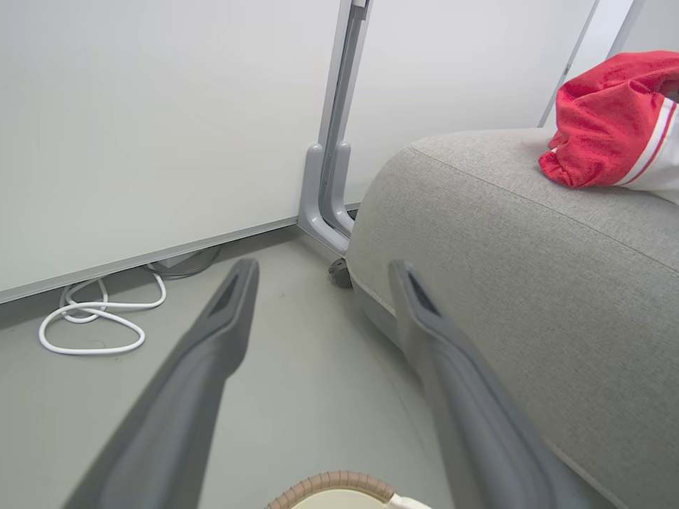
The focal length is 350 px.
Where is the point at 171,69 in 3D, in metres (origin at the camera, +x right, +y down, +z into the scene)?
(-0.225, -0.248, 0.446)

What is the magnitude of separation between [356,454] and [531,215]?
357 mm

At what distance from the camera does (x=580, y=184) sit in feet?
1.12

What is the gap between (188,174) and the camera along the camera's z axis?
0.54 metres

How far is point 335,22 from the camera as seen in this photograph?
570mm

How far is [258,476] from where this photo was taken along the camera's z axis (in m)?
0.40

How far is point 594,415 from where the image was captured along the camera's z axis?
0.32 m

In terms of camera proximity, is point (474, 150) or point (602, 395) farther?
point (474, 150)

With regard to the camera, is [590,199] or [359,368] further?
[359,368]

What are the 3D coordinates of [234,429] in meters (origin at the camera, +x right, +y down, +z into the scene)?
(-0.134, 0.225, 0.443)

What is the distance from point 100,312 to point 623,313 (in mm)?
673

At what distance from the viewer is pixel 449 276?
1.339 feet

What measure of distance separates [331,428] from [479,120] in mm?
987

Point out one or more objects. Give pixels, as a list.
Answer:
- white cable (89, 326)

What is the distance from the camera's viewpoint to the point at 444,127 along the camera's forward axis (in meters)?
0.96

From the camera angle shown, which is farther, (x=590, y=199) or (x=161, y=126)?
(x=161, y=126)

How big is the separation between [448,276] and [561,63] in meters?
1.27

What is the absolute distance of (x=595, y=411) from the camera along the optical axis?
0.32 meters
